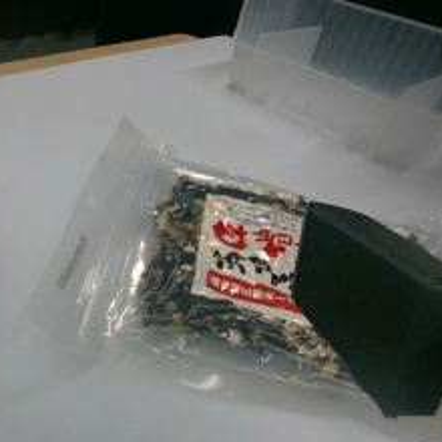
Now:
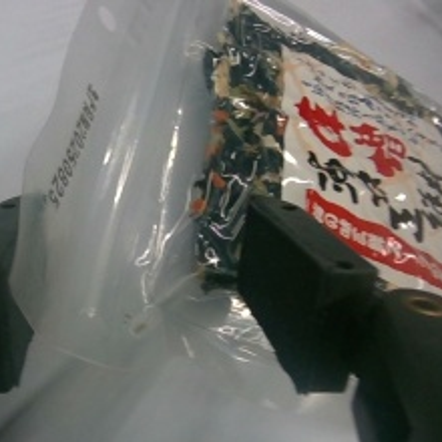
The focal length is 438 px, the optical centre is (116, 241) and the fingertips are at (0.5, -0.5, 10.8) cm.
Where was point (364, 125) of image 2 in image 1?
[262, 230]
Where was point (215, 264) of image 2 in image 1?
[152, 314]
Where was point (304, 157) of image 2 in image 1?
[210, 254]
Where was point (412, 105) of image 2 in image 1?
[306, 212]
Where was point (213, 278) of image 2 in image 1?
[149, 319]
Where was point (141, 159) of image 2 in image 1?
[112, 267]
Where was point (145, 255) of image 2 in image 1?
[114, 314]
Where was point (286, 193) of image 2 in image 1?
[197, 273]
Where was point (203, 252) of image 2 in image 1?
[145, 308]
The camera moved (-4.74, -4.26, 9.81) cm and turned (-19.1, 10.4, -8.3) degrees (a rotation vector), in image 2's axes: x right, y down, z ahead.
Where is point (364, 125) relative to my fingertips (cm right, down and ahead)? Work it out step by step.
Same point in image 1: (262, 230)
Lens distortion: small
Corrected for the turn = (262, 230) rotated by (19.1, -10.4, 8.3) degrees = (194, 97)
Parallax in x = 194 - 364 = -170 px
Pixels from centre = 194 - 116 = 78 px
Depth = (focal length * move right - pixels from centre * move ahead) / parallax = (438 * (-4.74) - 78 * 9.81) / (-170) = (-2076.12 - 765.18) / (-170) = -2841.3 / (-170) = 16.7 cm
Right of the camera: about 9.6 cm
Down from the camera: about -4.5 cm
From the fingertips = (right, down, depth) - fingertips = (9.6, -4.5, 16.7) - (0.5, -0.5, 10.8) = (9.1, -4.0, 5.9) cm
Between the fingers? no
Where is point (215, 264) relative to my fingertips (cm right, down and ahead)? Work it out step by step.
Same point in image 1: (152, 314)
Lens distortion: small
Corrected for the turn = (152, 314) rotated by (19.1, -10.4, 8.3) degrees = (72, 165)
Parallax in x = 72 - 215 = -143 px
Pixels from centre = 72 - 116 = -44 px
Depth = (focal length * move right - pixels from centre * move ahead) / parallax = (438 * (-4.74) - (-44) * 9.81) / (-143) = (-2076.12 - (-431.64)) / (-143) = -1644.48 / (-143) = 11.5 cm
Right of the camera = (x - centre x) * depth / focal length = (215 - 116) * 11.5 / 438 = 2.6 cm
Down from the camera = (y - centre y) * depth / focal length = (264 - 241) * 11.5 / 438 = 0.6 cm
From the fingertips = (right, down, depth) - fingertips = (2.6, 0.6, 11.5) - (0.5, -0.5, 10.8) = (2.1, 1.1, 0.7) cm
Between the fingers? maybe
